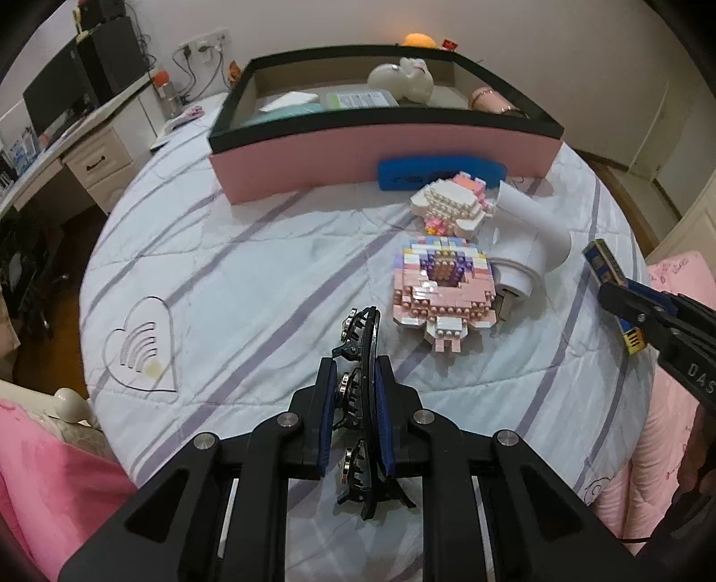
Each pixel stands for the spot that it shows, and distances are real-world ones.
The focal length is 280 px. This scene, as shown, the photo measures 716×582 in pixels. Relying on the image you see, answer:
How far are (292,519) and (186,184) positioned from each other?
0.249 meters

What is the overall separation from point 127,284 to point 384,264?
0.177 meters

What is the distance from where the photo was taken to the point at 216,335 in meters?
0.132

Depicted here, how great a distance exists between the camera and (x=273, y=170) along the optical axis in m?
0.165

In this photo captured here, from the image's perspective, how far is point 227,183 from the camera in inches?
6.48

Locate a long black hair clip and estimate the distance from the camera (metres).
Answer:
(365, 331), 0.116 metres

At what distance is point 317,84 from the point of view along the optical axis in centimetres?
27.9

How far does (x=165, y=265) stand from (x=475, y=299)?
18.5cm

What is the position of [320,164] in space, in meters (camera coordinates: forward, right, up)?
(0.167, -0.020, 0.086)

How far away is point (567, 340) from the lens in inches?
4.87

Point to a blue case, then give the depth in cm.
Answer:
(403, 175), 17.2 cm

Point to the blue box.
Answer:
[602,262]

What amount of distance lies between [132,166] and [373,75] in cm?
99.0

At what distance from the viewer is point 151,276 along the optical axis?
0.150 meters

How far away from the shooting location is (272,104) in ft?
0.688

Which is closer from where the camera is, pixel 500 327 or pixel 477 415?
pixel 477 415

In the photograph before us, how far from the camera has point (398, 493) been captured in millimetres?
86

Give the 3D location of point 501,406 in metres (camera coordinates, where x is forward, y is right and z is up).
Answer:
(0.111, 0.073, -0.054)

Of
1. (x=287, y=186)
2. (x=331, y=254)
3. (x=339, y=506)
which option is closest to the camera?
(x=339, y=506)

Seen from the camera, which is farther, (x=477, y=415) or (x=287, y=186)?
(x=287, y=186)
